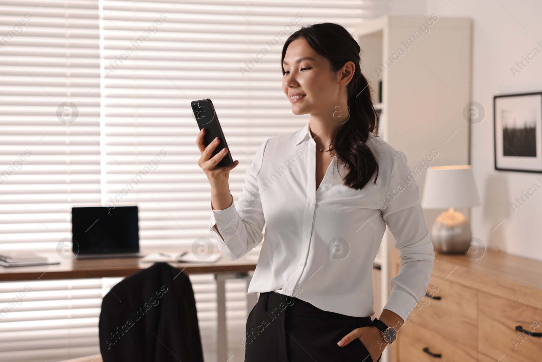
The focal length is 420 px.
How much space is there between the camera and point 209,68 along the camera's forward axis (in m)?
3.01

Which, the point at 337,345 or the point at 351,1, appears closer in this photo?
the point at 337,345

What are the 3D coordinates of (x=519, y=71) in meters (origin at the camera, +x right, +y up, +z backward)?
(1.34, 0.59, -2.29)

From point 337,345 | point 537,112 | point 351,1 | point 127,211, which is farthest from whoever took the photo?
point 351,1

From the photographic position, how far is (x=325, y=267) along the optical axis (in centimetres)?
112

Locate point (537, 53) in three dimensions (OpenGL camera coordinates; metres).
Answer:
(1.36, 0.65, -2.16)

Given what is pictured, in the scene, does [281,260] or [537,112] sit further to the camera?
[537,112]

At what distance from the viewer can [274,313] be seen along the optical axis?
3.76 feet

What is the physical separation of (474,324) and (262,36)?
7.50 feet

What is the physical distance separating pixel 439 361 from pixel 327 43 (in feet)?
6.28

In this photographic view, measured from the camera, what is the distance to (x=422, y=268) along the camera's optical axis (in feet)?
3.98

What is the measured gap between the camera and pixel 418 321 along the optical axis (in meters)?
2.43

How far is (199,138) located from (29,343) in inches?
97.1

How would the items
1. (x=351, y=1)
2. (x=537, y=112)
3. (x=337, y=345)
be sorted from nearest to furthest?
1. (x=337, y=345)
2. (x=537, y=112)
3. (x=351, y=1)

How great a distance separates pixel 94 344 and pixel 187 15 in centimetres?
237

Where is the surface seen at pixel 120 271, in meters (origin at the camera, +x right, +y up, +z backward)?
(-0.80, -0.48, -2.25)

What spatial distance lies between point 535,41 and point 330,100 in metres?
1.62

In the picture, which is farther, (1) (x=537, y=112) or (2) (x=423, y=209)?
(2) (x=423, y=209)

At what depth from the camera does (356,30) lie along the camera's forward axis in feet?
9.60

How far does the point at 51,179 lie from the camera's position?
2879 mm

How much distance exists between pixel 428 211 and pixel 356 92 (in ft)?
5.64

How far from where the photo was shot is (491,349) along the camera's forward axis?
200 cm

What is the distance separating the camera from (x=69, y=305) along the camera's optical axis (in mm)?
2842
